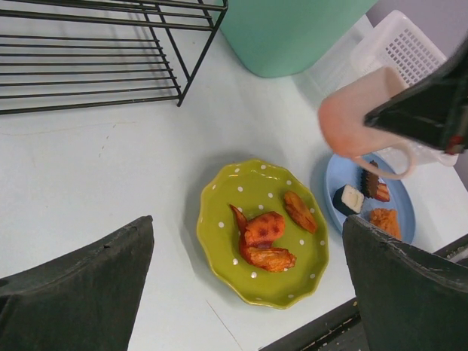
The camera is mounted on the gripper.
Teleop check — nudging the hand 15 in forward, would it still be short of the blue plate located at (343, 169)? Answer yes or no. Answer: No.
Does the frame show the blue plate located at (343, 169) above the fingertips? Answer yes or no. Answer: Yes.
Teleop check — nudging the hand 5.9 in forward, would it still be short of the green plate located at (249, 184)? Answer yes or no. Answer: Yes.
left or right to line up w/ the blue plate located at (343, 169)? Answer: Right.
